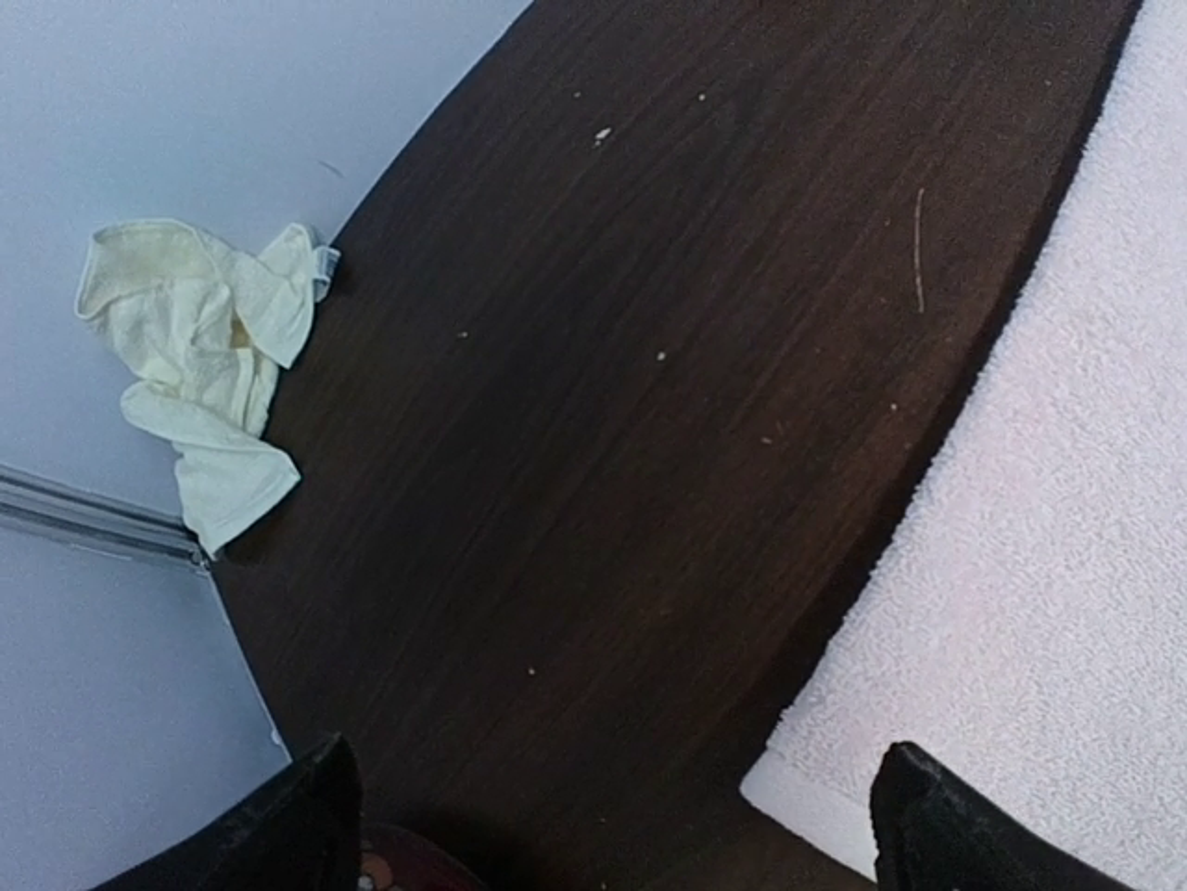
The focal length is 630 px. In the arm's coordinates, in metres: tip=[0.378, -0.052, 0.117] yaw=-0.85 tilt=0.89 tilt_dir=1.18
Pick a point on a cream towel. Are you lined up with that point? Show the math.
Cream towel: at (204, 316)
Going straight down, the gripper lands at: (777, 734)
Error right in the image ≈ -0.308 m
Error up in the image ≈ 0.213 m
Image right, in the arm's axes = (cos(yaw), sin(yaw)) = (cos(-0.85), sin(-0.85)) = (0.660, -0.751)
Image up, in the arm's axes = (-sin(yaw), cos(yaw)) = (0.751, 0.660)
Move = error right × image right + error up × image up = -0.308 × (0.660, -0.751) + 0.213 × (0.751, 0.660) = (-0.043, 0.372) m
New position = tip + move = (0.378, -0.052) + (-0.043, 0.372) = (0.335, 0.320) m
Distance to move = √((-0.043)² + 0.372²) = 0.374 m
Lined up (within 0.02 m)? 0.374 ≥ 0.02, so no
